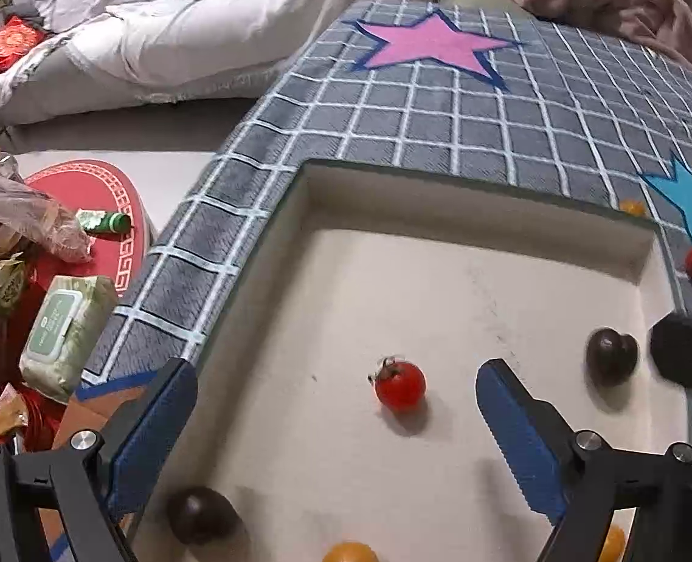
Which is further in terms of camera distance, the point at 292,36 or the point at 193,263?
the point at 292,36

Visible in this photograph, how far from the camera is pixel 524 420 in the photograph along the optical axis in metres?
0.08

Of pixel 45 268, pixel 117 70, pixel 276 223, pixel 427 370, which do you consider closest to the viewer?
pixel 427 370

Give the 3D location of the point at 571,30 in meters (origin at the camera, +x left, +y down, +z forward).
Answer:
(-0.341, -0.363, 0.389)

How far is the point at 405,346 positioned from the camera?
165 mm

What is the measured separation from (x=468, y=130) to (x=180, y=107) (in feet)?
4.59

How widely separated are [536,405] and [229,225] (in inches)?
7.49

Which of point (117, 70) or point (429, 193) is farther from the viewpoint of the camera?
point (117, 70)

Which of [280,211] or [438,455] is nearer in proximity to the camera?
[438,455]

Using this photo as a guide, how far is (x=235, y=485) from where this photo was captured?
0.443ft

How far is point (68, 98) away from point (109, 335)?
5.458 feet

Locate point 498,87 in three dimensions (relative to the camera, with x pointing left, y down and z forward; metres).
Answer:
(-0.141, -0.174, 0.289)

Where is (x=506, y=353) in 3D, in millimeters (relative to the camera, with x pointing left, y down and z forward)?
(-73, 34, 158)

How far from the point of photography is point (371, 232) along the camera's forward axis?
0.662 feet

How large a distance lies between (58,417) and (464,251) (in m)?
0.46

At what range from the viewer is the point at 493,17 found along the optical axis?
1.329ft

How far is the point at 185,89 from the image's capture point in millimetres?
1020

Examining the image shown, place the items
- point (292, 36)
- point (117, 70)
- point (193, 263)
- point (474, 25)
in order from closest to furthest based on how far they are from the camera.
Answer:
1. point (193, 263)
2. point (474, 25)
3. point (292, 36)
4. point (117, 70)

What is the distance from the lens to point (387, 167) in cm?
18.6

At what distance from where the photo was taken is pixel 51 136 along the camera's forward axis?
4.668ft

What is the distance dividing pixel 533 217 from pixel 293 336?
136 mm

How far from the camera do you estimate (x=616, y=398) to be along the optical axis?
0.14 meters

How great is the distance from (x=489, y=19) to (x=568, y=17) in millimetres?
465
